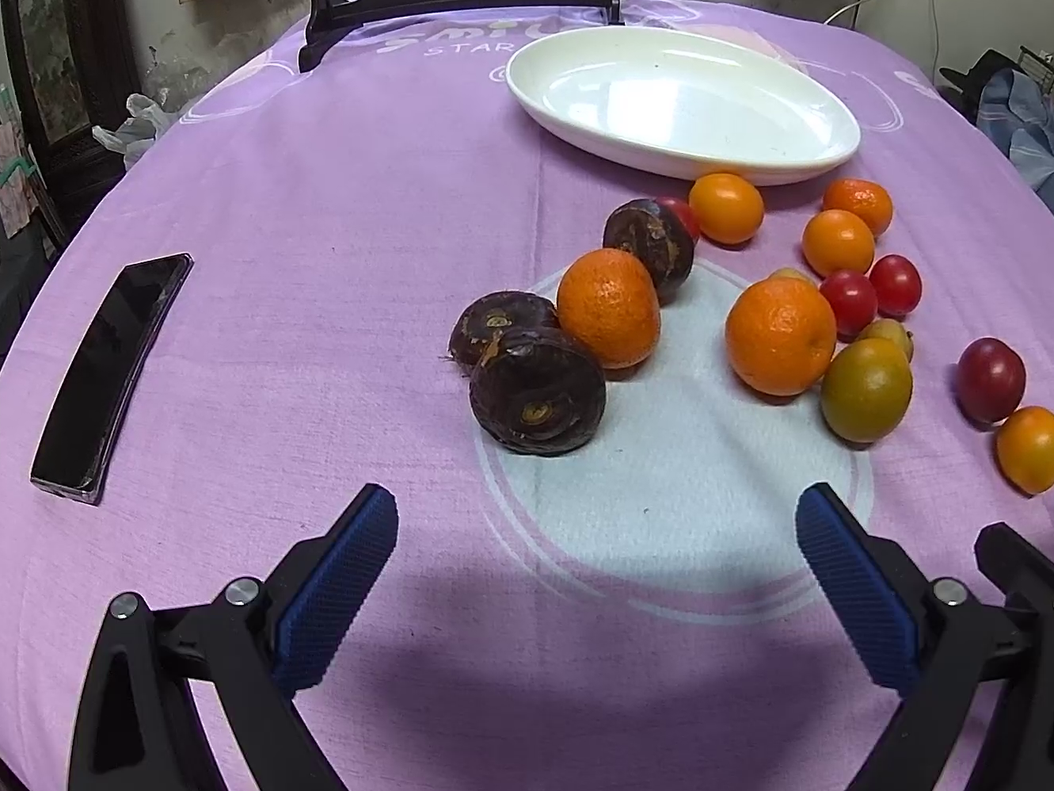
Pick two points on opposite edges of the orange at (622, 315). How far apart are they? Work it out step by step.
Actual size ≈ 4.2 cm
Edges: (571, 264), (655, 347)
Apparent size = sqrt((655 - 571)^2 + (347 - 264)^2) = 118 px
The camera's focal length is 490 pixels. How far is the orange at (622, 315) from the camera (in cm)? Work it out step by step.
Distance = focal length * actual size / apparent size = 490 * 4.2 / 118 = 17.4 cm
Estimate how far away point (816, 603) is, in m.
0.136
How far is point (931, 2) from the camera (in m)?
0.794
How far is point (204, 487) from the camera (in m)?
0.143
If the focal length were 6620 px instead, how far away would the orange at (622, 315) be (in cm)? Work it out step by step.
Distance = focal length * actual size / apparent size = 6620 * 4.2 / 118 = 235.6 cm
